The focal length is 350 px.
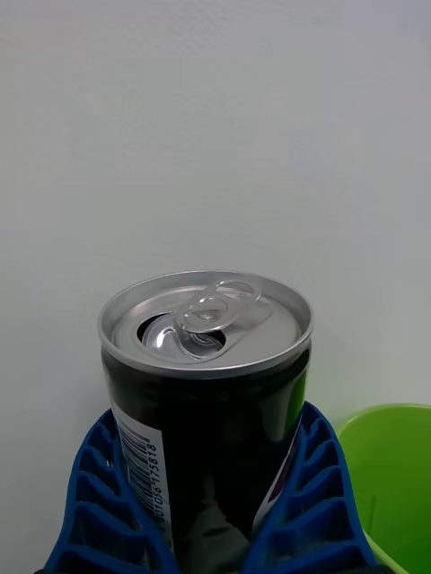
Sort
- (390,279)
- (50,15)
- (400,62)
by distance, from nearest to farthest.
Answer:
(50,15) < (400,62) < (390,279)

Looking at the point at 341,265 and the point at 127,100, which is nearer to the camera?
the point at 127,100

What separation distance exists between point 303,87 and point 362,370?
0.222 metres

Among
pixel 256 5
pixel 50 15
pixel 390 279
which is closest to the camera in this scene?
pixel 50 15

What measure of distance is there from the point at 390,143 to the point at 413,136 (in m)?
0.025

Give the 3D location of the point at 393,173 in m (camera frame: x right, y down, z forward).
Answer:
(0.126, -0.081, 0.245)

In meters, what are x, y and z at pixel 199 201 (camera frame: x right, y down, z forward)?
(-0.008, -0.049, 0.198)

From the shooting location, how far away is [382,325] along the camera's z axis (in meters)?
0.293

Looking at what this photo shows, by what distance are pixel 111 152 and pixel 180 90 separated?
0.159ft

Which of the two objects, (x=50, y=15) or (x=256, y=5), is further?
(x=256, y=5)

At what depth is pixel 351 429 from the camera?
0.291 meters

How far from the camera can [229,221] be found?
0.677 ft

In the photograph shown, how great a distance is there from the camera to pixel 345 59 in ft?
0.666

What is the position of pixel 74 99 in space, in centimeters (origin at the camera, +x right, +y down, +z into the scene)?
(-6.7, -9.2, 16.9)

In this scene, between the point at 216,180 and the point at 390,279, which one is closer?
the point at 216,180

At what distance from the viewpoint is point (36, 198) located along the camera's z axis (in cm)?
17.3

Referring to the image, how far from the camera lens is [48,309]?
18.6cm

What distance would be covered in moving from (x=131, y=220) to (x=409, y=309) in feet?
0.818

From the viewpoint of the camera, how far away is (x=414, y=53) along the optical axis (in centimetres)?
22.0

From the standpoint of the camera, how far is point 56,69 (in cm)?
16.4

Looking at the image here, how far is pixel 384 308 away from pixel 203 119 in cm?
20.5

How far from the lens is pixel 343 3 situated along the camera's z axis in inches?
7.61

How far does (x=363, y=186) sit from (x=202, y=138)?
0.373ft
